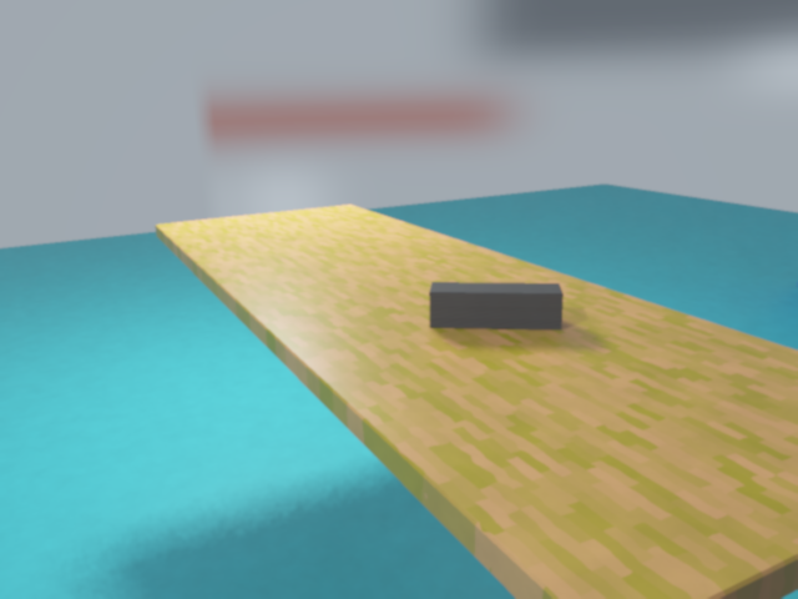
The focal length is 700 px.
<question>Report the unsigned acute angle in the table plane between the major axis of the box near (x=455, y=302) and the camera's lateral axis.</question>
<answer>6 degrees</answer>
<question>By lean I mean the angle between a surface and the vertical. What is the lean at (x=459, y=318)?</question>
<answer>0 degrees</answer>
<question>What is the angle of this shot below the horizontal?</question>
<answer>17 degrees</answer>
